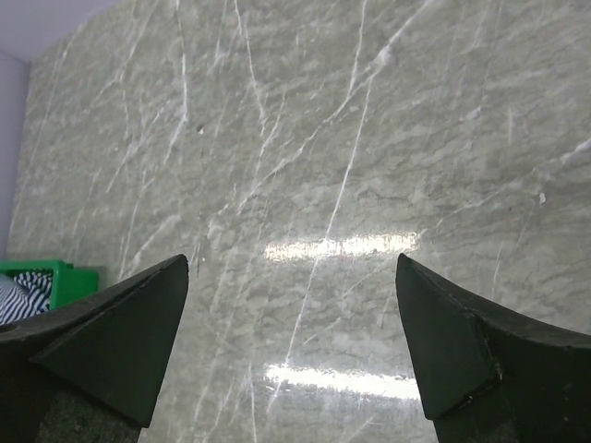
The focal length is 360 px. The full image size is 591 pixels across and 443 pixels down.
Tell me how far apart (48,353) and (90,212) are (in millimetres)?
554

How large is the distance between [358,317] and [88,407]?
0.826 feet

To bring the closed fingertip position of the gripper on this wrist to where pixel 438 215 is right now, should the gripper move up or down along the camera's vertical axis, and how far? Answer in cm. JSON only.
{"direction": "up", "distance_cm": 2.2}

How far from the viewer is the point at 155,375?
0.118m

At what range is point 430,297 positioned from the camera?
0.350ft

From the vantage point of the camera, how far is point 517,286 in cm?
25.5

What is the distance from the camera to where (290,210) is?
363mm

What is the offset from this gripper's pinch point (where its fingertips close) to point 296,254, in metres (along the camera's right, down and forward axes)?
(-0.001, 0.015, 0.203)

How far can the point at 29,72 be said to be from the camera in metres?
0.784

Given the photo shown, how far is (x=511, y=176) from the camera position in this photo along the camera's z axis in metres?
0.268

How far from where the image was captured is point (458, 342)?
0.088 meters

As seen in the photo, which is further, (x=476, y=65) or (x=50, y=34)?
(x=50, y=34)

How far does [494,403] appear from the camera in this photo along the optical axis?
0.234 ft

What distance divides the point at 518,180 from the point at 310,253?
18.1cm

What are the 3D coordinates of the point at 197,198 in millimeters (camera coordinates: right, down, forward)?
(-126, -25, 433)

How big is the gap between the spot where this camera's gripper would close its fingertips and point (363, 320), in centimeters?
18.2

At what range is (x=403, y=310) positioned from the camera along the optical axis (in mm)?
138

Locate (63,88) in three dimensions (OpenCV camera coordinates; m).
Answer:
(-0.437, -0.240, 0.655)

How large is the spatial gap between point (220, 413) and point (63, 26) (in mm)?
731

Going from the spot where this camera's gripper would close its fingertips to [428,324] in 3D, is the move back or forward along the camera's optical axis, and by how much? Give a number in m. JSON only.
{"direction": "back", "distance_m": 0.040}

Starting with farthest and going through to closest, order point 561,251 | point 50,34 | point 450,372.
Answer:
point 50,34, point 561,251, point 450,372

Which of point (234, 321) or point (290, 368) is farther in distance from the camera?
point (234, 321)

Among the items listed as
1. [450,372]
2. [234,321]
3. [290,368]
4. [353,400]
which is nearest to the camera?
[450,372]

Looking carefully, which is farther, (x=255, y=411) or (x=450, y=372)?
(x=255, y=411)

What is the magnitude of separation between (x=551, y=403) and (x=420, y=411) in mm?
252

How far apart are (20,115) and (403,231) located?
85.4cm

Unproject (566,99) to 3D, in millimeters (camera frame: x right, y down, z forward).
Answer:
(189, -87, 258)
